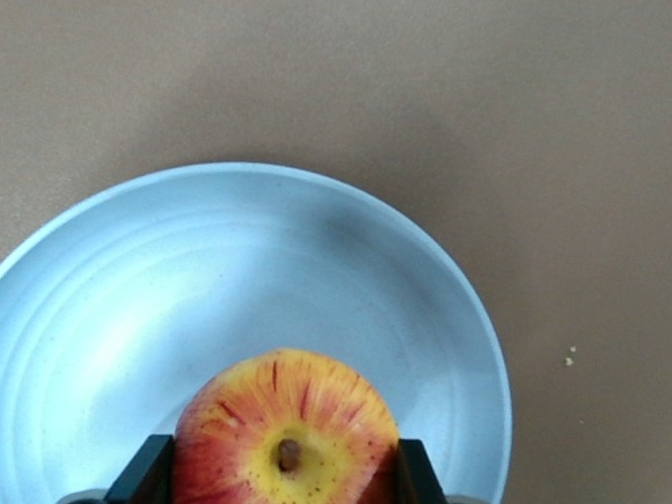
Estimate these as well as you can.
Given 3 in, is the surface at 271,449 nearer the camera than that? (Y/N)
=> N
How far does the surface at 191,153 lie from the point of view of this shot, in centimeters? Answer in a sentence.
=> The range from the camera to the surface at 191,153 is 19.3 cm.
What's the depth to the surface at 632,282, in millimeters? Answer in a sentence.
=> From the viewpoint of this photo, the surface at 632,282 is 238 mm away.
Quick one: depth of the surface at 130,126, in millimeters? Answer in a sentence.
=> From the lens, the surface at 130,126 is about 188 mm away.
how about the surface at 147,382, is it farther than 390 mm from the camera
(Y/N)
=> N
